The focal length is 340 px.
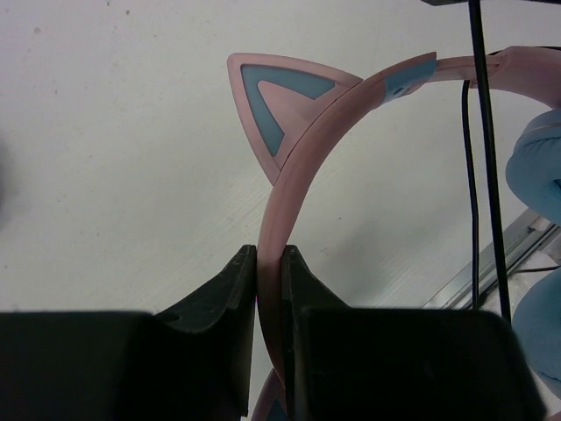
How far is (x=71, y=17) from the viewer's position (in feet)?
1.332

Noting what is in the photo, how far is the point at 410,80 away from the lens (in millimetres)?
128

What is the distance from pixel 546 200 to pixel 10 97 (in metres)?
0.509

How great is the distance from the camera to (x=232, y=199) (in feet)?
1.252

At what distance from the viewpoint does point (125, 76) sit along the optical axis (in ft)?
1.306

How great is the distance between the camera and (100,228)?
0.372 meters

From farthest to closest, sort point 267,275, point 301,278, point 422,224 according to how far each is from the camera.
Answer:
point 422,224, point 267,275, point 301,278

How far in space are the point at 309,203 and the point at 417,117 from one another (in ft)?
0.546

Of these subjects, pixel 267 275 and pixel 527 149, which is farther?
pixel 527 149

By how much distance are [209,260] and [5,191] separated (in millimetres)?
238

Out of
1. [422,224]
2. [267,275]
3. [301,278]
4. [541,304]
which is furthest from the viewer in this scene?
[422,224]

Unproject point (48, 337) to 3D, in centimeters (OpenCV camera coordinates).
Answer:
(-2.3, 1.2, 3.3)

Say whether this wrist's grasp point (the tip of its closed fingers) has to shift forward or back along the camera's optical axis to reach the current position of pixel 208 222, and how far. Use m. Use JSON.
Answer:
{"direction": "forward", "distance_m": 0.228}

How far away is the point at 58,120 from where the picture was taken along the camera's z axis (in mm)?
387

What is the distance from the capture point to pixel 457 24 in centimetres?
42.4

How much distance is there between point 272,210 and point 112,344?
9.4cm

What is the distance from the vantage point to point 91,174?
38.0cm

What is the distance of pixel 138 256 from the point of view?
0.369 m

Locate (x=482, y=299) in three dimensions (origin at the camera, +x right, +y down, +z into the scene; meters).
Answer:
(0.219, 0.092, 0.372)

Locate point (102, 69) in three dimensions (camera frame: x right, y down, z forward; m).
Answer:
(-0.212, -0.171, 0.398)

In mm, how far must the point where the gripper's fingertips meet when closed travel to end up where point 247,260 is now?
28

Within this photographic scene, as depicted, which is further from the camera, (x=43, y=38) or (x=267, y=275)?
(x=43, y=38)

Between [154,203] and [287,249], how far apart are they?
284mm

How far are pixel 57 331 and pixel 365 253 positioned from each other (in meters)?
0.364

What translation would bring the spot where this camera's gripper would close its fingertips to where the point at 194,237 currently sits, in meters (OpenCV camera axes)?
(-0.091, 0.008, 0.225)

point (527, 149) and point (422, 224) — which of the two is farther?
point (422, 224)

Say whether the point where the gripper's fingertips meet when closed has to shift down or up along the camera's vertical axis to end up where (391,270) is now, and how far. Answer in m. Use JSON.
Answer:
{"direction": "down", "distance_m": 0.044}
